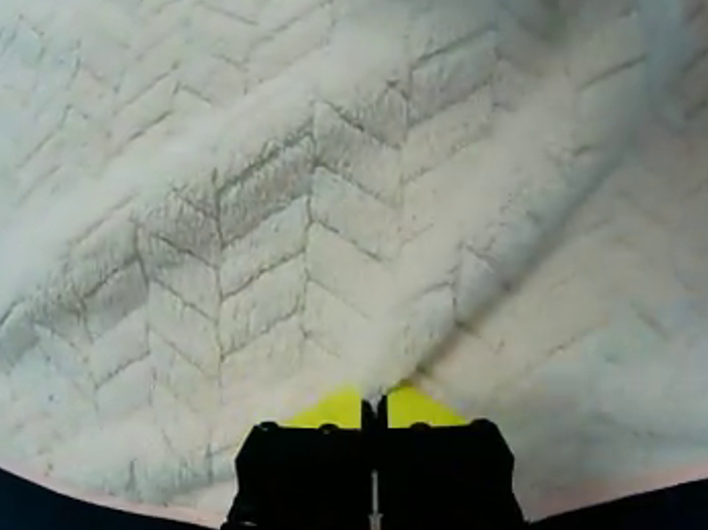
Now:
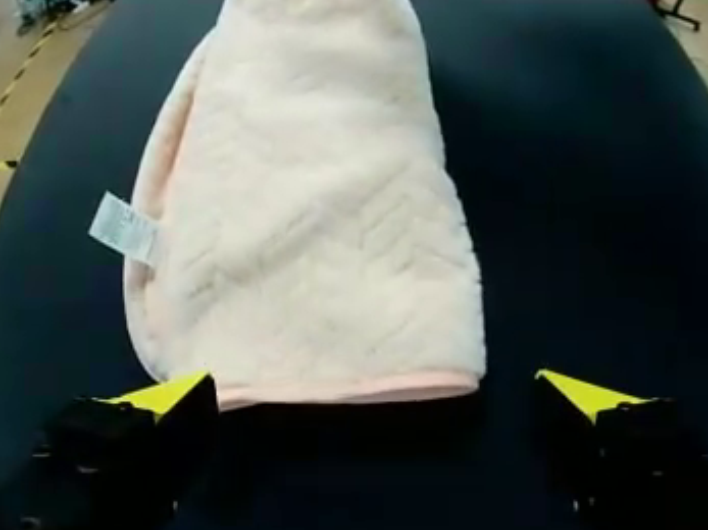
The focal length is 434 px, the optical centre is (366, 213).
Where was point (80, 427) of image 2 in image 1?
on the gripper
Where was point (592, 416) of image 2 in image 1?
on the gripper
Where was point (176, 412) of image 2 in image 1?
on the gripper
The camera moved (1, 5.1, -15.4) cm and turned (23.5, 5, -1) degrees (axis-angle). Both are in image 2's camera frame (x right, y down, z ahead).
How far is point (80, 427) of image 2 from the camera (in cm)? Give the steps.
In image 1: it moves with the camera, so can't triangulate
Depth by eye ≈ 6.3 cm
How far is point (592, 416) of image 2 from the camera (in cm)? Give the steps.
In image 1: it moves with the camera, so can't triangulate
Depth by eye ≈ 7.3 cm
